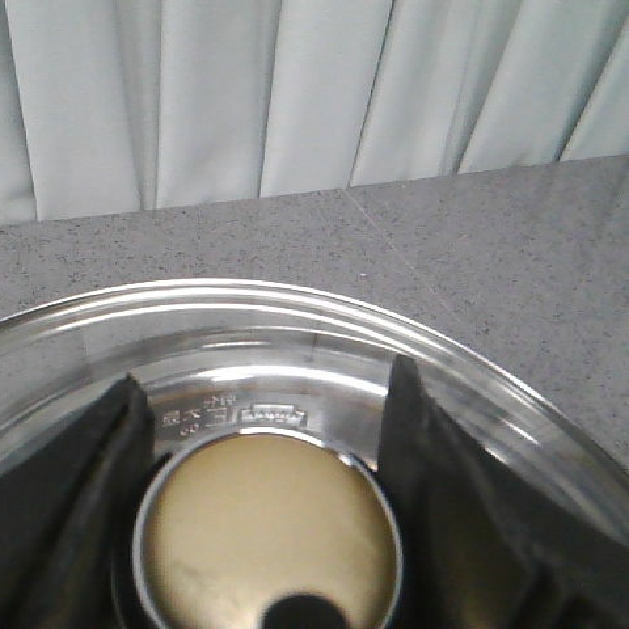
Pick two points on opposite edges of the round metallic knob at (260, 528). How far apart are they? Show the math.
Real size ≈ 3.9 cm
Endpoints: (135, 528), (395, 528)
Apparent size = 395 - 135 = 260 px
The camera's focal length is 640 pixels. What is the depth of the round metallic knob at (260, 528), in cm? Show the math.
Distance = focal length * real size / apparent size = 640 * 3.9 / 260 = 9.6 cm
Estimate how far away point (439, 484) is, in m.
0.095
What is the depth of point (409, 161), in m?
0.630
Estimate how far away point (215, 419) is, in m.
0.179
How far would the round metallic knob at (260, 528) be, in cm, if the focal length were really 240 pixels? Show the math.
Distance = focal length * real size / apparent size = 240 * 3.9 / 260 = 3.6 cm
